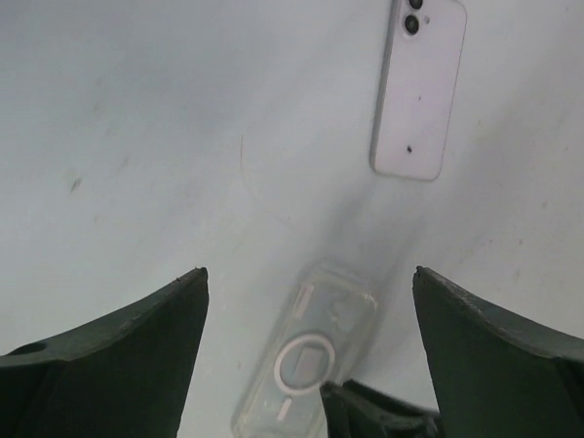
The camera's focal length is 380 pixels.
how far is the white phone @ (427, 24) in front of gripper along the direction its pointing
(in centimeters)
23.5cm
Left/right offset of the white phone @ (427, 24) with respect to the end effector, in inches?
right: 3.7in
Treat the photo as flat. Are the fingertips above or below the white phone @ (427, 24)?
below
